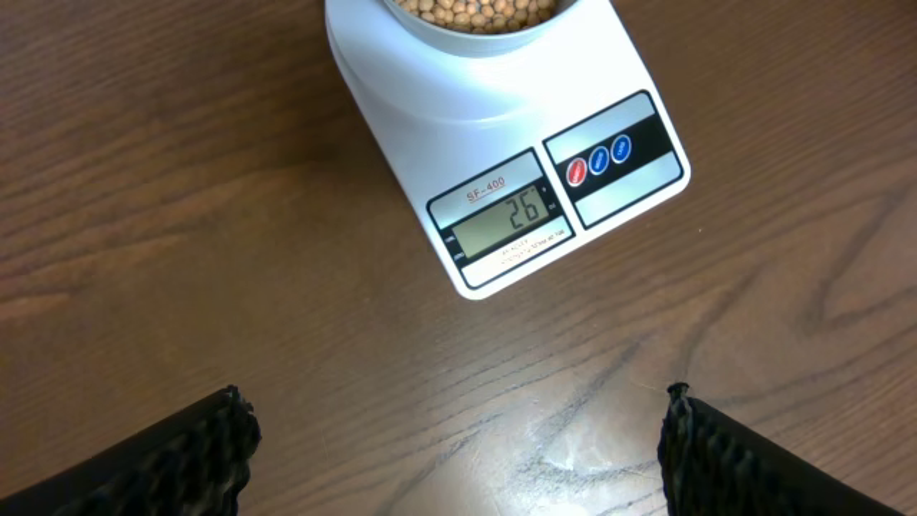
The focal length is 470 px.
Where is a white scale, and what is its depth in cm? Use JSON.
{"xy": [526, 136], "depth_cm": 25.5}
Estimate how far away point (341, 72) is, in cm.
25.0
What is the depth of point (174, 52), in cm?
26.9
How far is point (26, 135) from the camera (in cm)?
26.4
